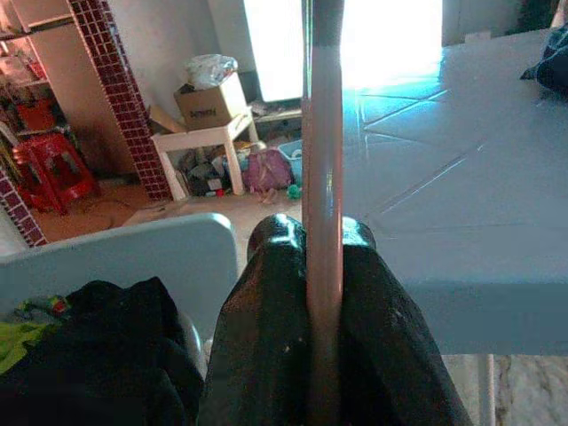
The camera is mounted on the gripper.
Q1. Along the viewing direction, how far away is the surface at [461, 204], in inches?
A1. 7.7

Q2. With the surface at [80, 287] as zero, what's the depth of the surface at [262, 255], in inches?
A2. -14.9

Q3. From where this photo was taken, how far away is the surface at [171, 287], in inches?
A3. 18.0

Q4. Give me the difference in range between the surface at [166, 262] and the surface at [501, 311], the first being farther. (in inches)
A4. 12.4

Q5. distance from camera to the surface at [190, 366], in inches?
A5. 12.0

